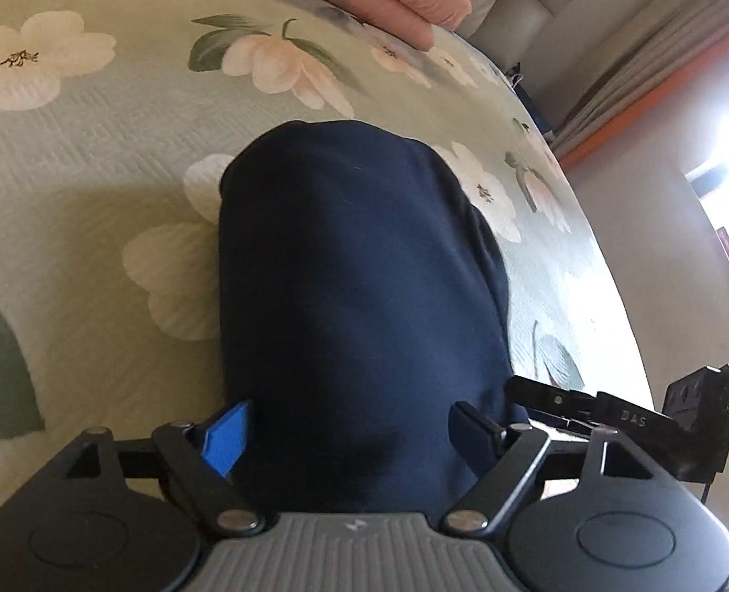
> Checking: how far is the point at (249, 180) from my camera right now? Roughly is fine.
~20 cm
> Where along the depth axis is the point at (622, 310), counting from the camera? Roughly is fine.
~81 cm
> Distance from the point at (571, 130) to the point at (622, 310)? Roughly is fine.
~102 cm
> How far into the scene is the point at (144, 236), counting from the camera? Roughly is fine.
~21 cm
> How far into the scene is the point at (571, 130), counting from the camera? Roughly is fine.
~143 cm
